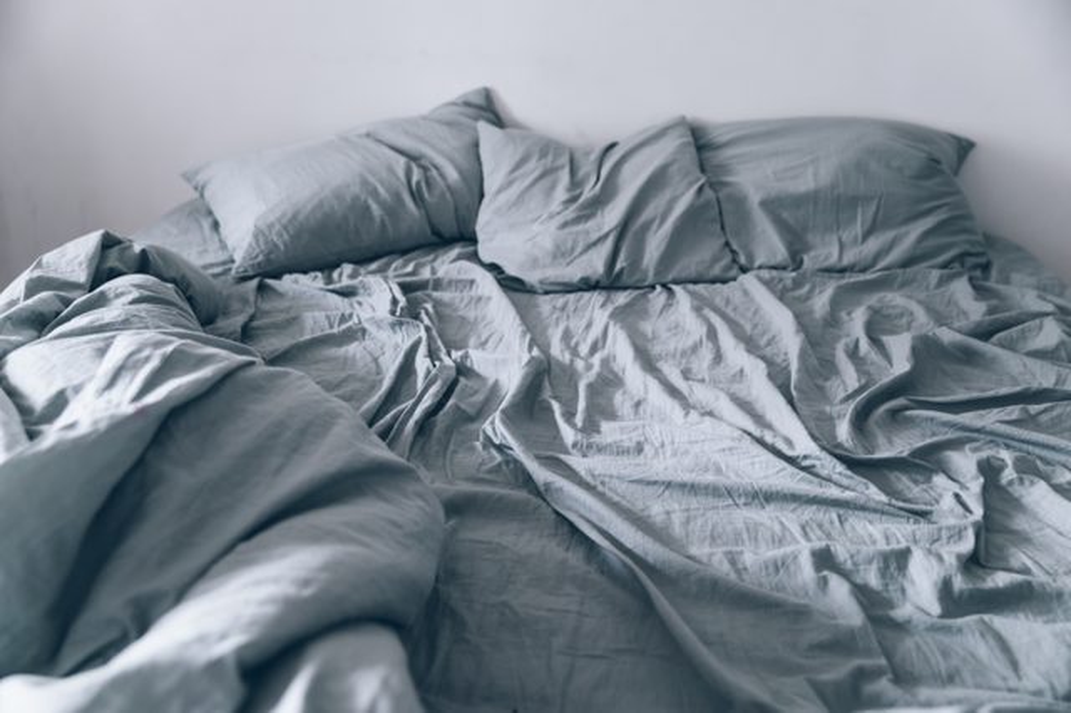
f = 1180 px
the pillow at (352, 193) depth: 2.44 m.
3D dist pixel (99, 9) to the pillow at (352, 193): 0.83 m.
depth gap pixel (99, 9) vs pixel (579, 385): 0.73 m.
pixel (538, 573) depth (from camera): 1.57 m.
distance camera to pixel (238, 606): 1.31 m.
